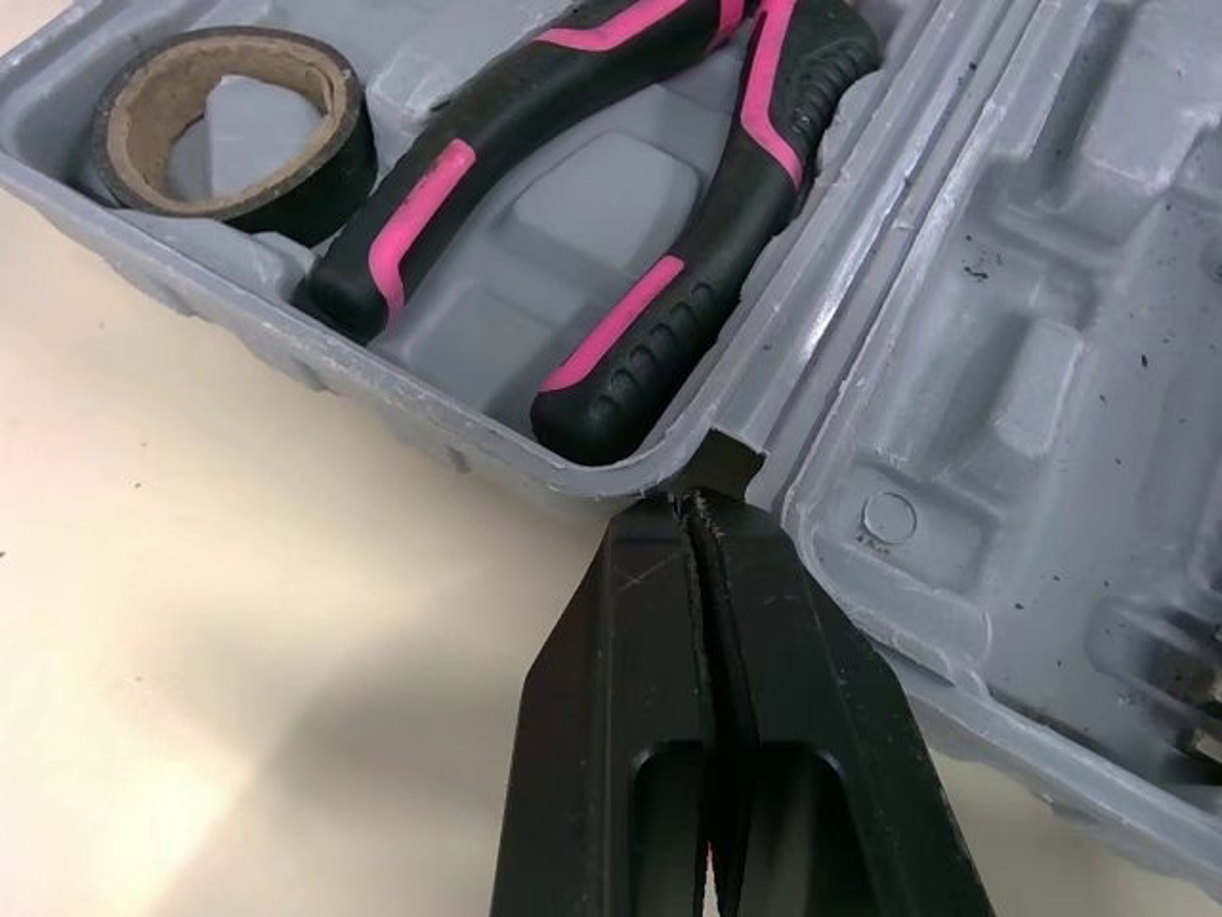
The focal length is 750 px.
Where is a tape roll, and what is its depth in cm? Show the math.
Position in the image: (304, 190)
Edges: (99, 97), (374, 155)
Span in pixels = √((374 − 99)² + (155 − 97)²) = 281 px
Real span ≈ 4.3 cm
Depth = focal length × real span ÷ span in pixels = 750 × 4.3 ÷ 281 = 11.5 cm
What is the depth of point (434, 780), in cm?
9.5
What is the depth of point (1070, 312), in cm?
12.1
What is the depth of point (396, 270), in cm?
10.8
